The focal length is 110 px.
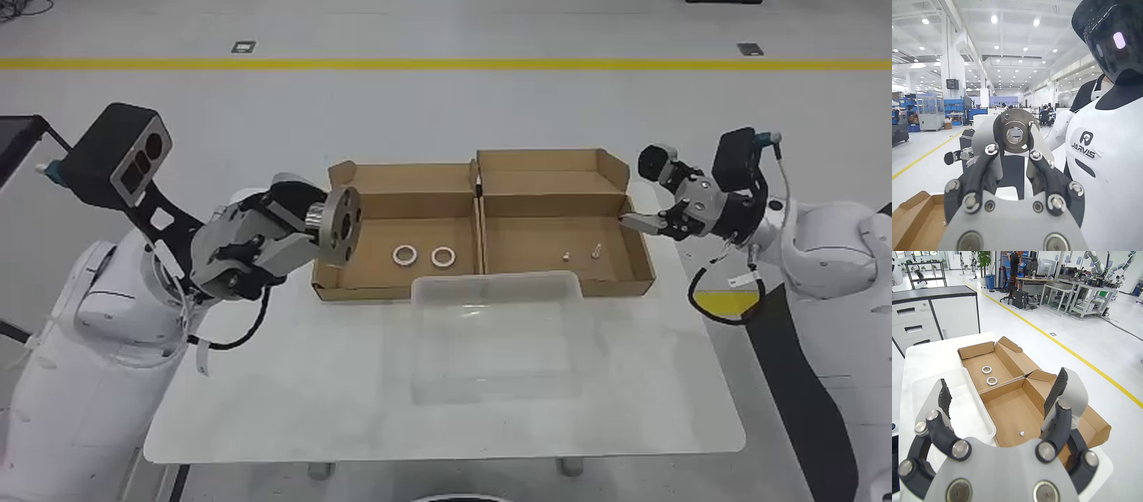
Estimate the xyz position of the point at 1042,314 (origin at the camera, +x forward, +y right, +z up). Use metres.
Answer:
(3.257, 0.701, 1.771)

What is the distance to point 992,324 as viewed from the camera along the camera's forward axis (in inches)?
99.02

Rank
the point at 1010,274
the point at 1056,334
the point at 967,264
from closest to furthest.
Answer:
the point at 1056,334, the point at 1010,274, the point at 967,264

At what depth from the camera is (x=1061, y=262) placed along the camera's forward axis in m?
3.379

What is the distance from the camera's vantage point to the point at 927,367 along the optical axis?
21.71 inches

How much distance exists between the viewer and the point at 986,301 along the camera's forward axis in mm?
3624

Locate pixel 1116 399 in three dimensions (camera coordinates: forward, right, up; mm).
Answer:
(1492, 1225, -284)

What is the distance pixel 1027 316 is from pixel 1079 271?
2.237m

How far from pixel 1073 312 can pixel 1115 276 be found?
1.436 metres

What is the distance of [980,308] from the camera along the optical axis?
3.130m

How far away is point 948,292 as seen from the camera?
826 millimetres

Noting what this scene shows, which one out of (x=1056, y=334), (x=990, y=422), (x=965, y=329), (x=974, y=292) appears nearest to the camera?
(x=990, y=422)

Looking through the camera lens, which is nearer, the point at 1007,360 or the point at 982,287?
the point at 1007,360

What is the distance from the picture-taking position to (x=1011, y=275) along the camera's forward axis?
350.5 centimetres

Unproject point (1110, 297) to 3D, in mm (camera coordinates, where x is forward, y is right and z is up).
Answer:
(3464, 2860, 2425)

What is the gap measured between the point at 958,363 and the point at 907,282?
609.5cm

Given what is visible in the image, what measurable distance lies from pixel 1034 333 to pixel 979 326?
1519 millimetres

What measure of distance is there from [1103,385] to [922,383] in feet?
6.444

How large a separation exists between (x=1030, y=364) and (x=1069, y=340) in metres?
1.987

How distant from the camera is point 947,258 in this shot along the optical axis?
14.266ft

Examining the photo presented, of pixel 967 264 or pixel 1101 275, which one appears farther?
pixel 967 264

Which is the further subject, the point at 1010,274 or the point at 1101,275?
the point at 1010,274

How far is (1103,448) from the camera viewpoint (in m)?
1.099
